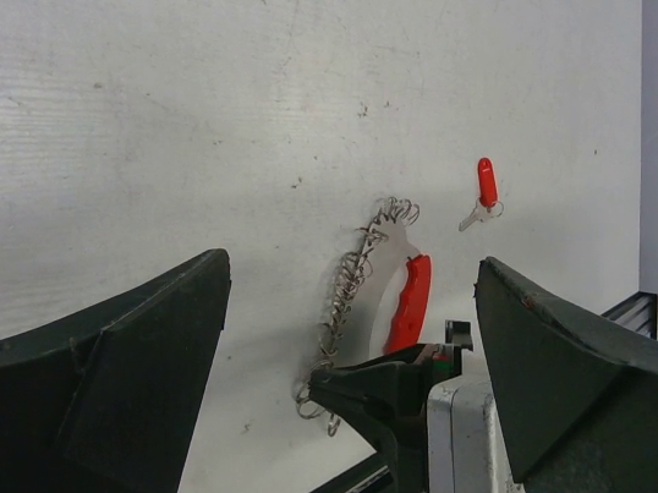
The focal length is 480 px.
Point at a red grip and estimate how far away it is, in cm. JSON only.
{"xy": [487, 185], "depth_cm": 46.3}
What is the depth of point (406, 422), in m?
0.247
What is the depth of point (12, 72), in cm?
20.9
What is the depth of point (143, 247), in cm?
25.1
